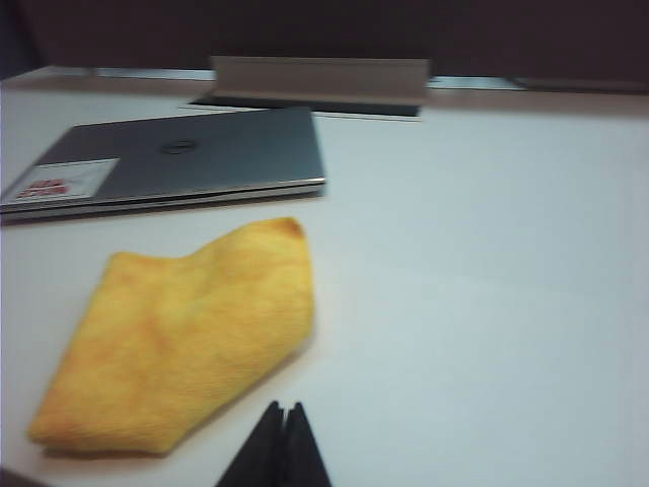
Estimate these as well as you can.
Operator: Determine the axial distance between the fingertips and the yellow rag near 176,334. Tell me briefly.
Robot: That'd be 136 millimeters.
Operator: teleop check: sideways distance from claw to the yellow rag near 176,334? Tell me briefly.
Robot: That's 83 millimeters to the left.
